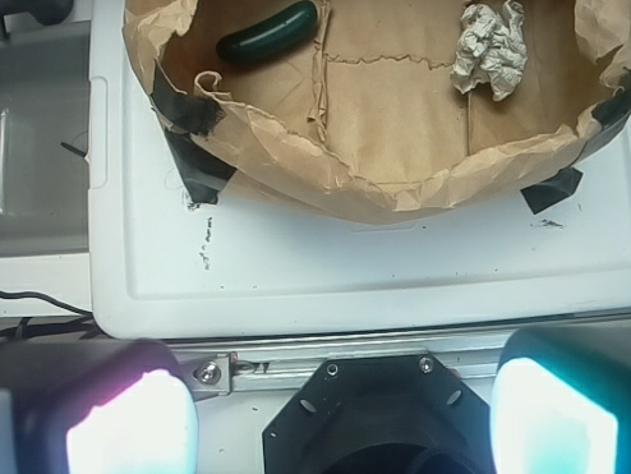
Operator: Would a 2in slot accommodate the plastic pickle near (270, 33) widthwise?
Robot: Yep
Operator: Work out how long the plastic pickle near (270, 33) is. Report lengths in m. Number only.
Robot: 0.073
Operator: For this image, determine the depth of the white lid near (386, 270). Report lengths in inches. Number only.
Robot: 11.3
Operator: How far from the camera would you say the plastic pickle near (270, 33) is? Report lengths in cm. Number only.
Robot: 28.5
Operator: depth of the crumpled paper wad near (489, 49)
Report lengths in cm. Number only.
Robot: 26.2
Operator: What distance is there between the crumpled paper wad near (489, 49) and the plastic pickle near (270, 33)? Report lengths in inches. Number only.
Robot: 5.7
